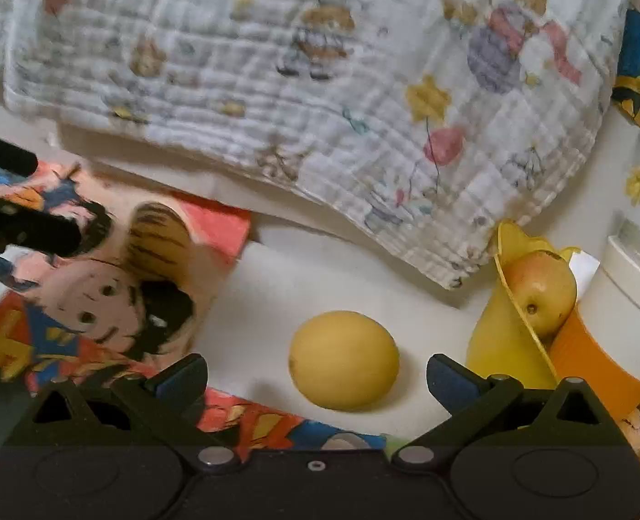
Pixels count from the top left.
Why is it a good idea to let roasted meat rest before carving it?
Resting helps the meat keep more of its juices when it is cut.
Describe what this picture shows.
A dark gripper reaches over a white surface with a round yellow fruit, a yellow container holding a reddish-yellow fruit, a quilted cloth with cartoon animals and a colourful cartoon-print cloth.
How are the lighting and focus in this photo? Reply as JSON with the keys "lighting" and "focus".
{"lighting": "soft and fairly even", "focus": "slightly soft but objects are clear"}
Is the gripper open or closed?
The gripper is open.
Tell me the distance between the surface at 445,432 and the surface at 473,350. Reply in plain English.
That's roughly 166 mm.
